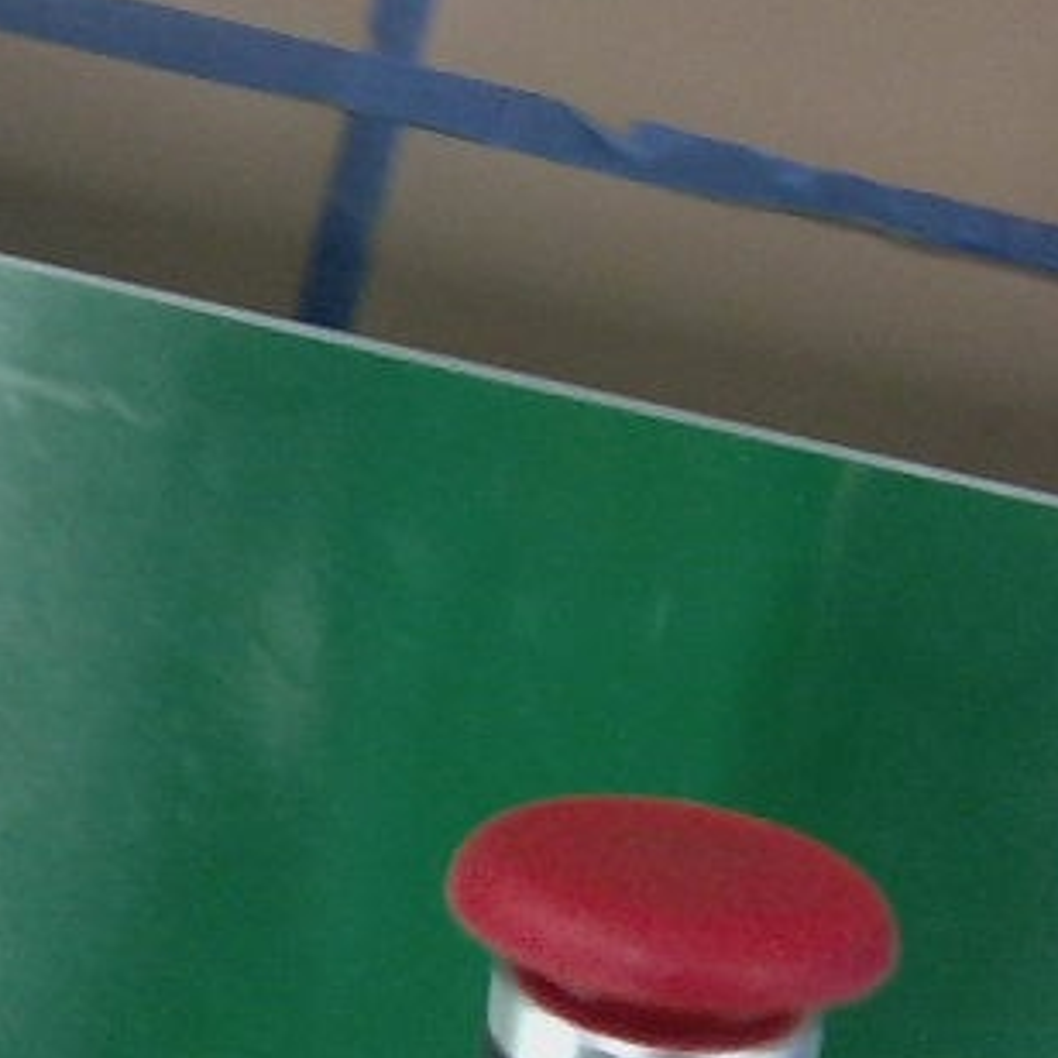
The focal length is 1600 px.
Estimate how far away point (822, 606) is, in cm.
20.9
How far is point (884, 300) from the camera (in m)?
0.271
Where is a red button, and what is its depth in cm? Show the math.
Location: (674, 922)
Opposite edges: (450, 879), (891, 967)
Span in pixels = sqrt((891 - 450)^2 + (967 - 879)^2) = 450 px
True span ≈ 4.2 cm
Distance from the camera = focal length * true span / span in pixels = 1600 * 4.2 / 450 = 14.9 cm
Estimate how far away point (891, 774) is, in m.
0.213
